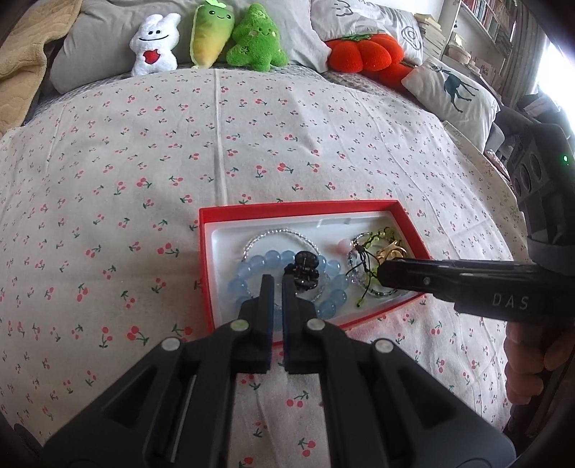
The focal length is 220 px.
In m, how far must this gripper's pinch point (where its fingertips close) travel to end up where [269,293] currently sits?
0.030

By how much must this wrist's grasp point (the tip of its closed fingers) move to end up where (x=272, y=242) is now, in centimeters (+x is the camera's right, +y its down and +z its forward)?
(-0.3, -2.3, 2.5)

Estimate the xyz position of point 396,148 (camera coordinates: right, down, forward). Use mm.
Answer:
(231, -152, 366)

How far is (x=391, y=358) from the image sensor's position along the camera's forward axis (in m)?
0.056

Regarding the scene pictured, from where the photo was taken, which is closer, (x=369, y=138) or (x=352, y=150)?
(x=352, y=150)

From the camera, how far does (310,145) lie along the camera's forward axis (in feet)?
0.943

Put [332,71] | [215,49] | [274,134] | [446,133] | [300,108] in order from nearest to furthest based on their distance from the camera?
[274,134] → [300,108] → [215,49] → [446,133] → [332,71]

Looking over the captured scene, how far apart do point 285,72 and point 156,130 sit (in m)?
0.403

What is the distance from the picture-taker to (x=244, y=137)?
10.81 inches

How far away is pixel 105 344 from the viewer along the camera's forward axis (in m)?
0.108

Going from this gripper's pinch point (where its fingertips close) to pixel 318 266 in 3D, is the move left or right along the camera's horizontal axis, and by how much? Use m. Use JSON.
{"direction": "right", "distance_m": 0.027}

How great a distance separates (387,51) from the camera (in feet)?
1.697

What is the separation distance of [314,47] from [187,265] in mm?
737

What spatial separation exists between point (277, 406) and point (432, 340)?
6.34 inches

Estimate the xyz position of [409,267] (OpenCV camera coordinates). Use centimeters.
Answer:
(8.3, 2.6, 12.0)

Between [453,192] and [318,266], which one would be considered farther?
[453,192]

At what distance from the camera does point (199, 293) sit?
0.155m

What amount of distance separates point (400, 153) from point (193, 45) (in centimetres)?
50.5

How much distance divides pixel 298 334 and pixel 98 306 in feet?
0.519

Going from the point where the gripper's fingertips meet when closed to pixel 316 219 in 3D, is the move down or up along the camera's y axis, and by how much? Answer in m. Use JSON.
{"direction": "up", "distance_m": 0.040}

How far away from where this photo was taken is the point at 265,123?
29.4 cm

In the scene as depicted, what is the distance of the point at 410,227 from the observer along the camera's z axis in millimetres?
174

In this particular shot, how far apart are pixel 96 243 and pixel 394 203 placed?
11.12 inches

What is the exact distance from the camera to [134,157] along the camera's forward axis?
21.8cm

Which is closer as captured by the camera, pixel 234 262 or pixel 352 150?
pixel 234 262

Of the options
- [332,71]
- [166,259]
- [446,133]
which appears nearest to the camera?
[166,259]

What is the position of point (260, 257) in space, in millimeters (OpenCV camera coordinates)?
(-11, 20, 141)
